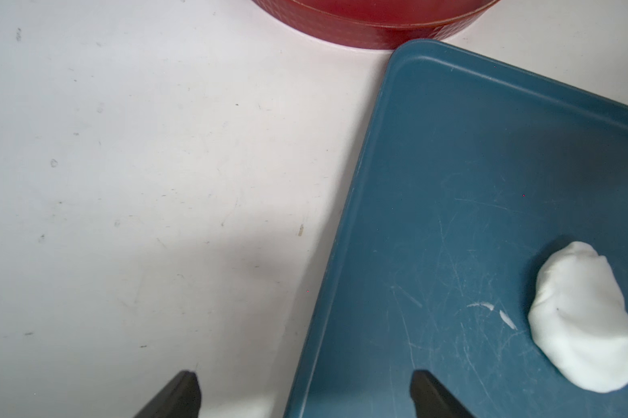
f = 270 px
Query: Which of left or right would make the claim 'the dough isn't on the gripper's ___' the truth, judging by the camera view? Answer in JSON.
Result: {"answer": "left"}
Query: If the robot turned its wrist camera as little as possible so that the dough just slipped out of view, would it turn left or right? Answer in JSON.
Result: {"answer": "left"}
